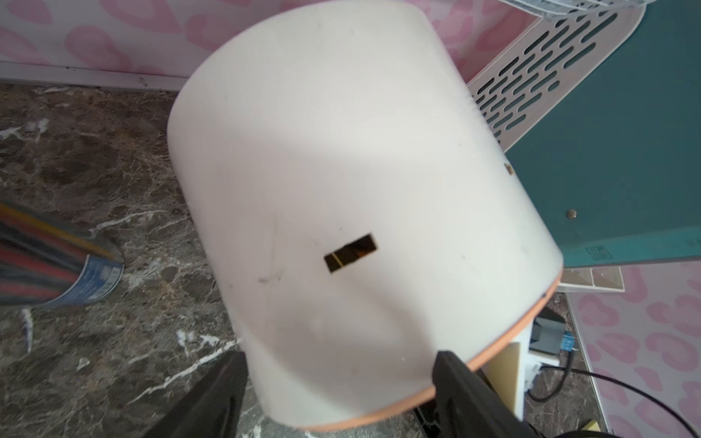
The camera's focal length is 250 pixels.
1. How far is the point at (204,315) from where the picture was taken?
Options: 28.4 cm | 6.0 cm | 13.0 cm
28.4 cm
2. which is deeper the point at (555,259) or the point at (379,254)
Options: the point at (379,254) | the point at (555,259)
the point at (555,259)
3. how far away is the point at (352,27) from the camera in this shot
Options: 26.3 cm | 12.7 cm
12.7 cm
